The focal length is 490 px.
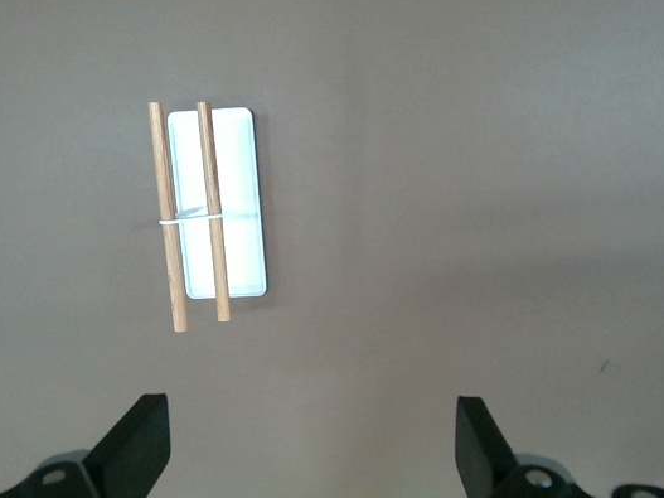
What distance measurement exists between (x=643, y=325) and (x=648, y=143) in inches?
9.39

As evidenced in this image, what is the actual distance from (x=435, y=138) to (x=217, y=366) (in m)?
0.419

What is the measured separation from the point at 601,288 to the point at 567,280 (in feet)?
0.153

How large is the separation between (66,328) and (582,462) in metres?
0.737

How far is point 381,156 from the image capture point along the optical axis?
615mm

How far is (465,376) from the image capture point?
0.658m

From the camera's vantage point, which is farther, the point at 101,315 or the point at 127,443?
the point at 101,315

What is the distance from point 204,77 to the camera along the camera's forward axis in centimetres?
60.9

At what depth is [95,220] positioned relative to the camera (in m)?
0.646

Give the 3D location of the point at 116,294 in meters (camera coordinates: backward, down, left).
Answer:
(-0.661, 0.061, 0.289)

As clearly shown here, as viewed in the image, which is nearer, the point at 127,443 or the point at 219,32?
the point at 127,443

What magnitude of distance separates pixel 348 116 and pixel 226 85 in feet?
0.518

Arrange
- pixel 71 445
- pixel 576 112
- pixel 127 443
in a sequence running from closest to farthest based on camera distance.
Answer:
pixel 127 443
pixel 576 112
pixel 71 445

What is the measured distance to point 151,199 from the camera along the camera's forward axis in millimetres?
638

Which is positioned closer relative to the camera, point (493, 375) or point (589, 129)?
point (589, 129)

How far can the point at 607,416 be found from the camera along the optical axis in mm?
658

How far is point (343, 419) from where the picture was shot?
677 mm

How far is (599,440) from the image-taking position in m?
0.665

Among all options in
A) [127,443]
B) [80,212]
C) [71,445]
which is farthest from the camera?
[71,445]

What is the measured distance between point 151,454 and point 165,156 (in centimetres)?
40.5

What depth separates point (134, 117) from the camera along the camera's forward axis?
0.621 meters

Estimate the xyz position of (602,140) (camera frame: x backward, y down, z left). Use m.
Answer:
(-0.599, -0.136, -0.340)

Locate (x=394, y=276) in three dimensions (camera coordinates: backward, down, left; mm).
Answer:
(-640, 36, -83)
